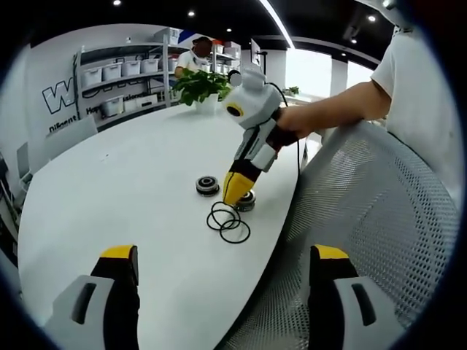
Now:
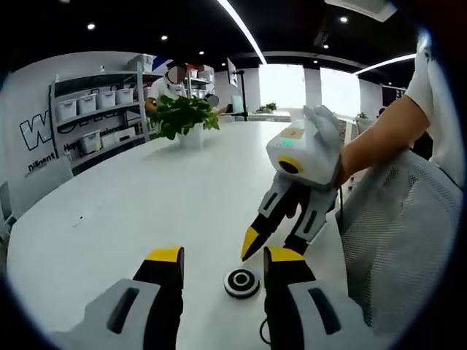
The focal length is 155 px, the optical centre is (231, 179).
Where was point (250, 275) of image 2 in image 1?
[213, 179]
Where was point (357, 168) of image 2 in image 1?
[312, 128]
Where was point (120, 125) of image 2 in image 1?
[143, 92]
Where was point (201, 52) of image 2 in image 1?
[229, 30]
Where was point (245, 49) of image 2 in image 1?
[273, 31]
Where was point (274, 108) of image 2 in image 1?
[297, 92]
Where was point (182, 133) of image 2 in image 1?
[198, 101]
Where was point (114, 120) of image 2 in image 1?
[137, 87]
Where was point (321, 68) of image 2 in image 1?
[349, 62]
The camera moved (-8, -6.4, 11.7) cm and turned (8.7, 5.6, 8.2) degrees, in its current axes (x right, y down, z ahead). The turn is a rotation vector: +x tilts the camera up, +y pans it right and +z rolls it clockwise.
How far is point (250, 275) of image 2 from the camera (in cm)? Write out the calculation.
Match in image 1: (213, 179)
Lens distortion: too large to triangulate
Estimated depth ≈ 15.9 cm
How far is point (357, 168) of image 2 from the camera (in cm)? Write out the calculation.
Match in image 1: (312, 128)
Lens distortion: too large to triangulate
Estimated depth ≈ 18.9 cm
